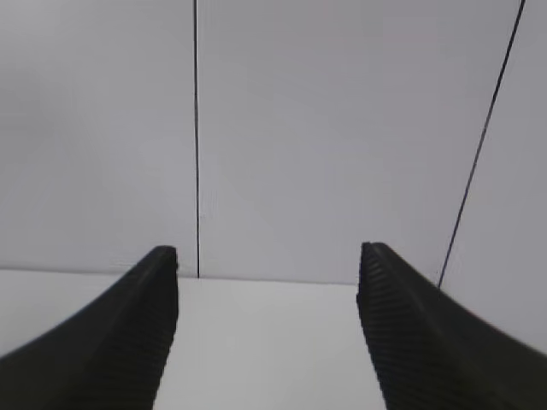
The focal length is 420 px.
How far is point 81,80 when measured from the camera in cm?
55.2

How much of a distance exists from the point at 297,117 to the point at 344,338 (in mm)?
311

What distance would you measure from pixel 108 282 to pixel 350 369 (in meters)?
0.395

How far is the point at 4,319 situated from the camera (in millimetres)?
585

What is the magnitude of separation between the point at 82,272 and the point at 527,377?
0.732 m

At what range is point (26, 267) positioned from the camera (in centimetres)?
69.5

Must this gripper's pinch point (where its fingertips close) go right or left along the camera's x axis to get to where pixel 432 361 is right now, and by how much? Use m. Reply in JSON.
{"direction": "right", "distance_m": 0.029}

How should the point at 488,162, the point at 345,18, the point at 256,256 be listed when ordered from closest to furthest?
the point at 345,18 → the point at 488,162 → the point at 256,256

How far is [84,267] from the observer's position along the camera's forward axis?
0.689 m

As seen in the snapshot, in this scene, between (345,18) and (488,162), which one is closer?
(345,18)

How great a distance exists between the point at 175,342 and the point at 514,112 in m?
0.521

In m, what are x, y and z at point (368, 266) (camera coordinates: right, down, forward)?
(0.025, 0.020, 0.111)

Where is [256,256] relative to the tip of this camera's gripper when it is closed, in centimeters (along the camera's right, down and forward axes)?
(-2.9, 8.2, 54.9)

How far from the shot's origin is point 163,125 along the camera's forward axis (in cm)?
57.6

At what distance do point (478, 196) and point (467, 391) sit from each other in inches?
23.35

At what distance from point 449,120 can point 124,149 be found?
1.475 feet

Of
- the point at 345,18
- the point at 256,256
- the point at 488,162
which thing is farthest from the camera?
the point at 256,256

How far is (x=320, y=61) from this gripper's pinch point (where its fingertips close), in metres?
0.460

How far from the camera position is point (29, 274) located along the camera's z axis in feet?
2.232

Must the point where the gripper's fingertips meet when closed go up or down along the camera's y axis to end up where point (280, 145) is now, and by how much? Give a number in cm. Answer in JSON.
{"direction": "up", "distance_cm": 8.7}

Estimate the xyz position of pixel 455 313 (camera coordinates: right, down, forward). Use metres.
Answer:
(0.035, 0.024, 0.083)

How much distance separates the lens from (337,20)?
51.5 centimetres

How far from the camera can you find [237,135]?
58.1cm

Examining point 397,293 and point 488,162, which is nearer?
point 397,293

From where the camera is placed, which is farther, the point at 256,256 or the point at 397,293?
the point at 256,256

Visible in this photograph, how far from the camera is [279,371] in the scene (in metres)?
0.526

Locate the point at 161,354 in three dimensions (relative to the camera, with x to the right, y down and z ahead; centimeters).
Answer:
(-2.8, 4.1, 10.4)
